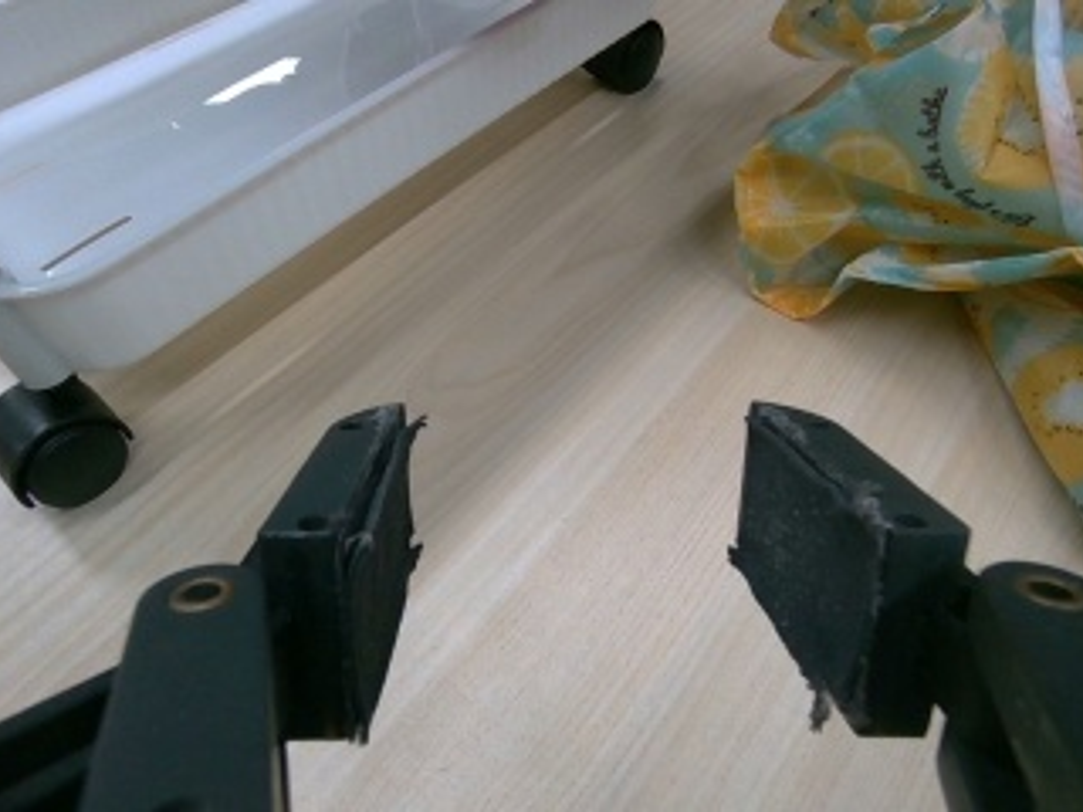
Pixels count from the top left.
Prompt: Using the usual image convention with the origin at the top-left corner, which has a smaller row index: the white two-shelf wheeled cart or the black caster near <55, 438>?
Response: The white two-shelf wheeled cart.

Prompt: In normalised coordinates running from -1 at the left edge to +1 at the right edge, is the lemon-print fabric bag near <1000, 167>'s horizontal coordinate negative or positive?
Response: Positive.

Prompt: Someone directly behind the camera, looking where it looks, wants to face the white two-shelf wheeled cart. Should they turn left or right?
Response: Left.

